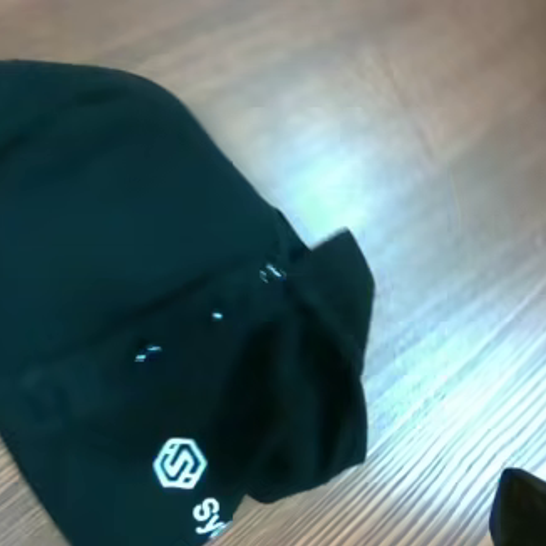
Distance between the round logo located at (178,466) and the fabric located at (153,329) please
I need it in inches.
2.4 inches

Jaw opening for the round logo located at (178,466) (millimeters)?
22 millimeters

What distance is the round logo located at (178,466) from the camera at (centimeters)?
23.6 centimeters

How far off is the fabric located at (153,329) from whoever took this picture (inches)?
9.1 inches

